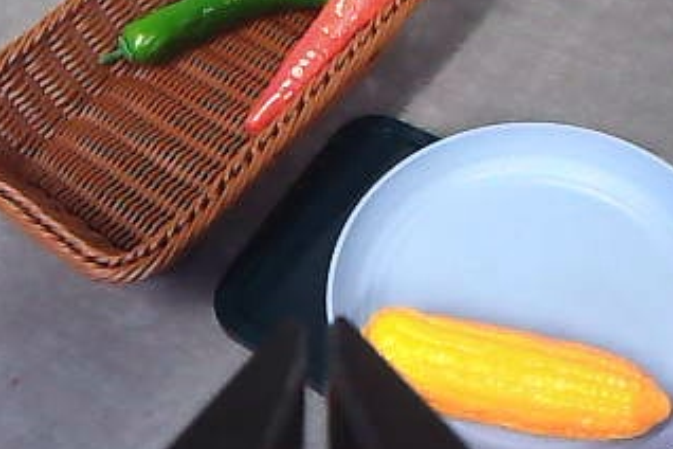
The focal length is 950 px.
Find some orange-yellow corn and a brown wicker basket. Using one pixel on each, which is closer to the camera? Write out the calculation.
Orange-yellow corn: pixel (517, 378), depth ≈ 41.6 cm
Brown wicker basket: pixel (39, 153), depth ≈ 59.3 cm
Compare the depths: 41.6 < 59.3
Closer to the camera: orange-yellow corn
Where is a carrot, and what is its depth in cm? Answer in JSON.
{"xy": [324, 26], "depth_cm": 56.2}
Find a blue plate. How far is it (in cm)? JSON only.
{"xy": [549, 227], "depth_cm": 50.6}
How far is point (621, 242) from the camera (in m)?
0.49
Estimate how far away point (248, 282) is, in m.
0.52
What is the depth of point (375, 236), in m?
0.50
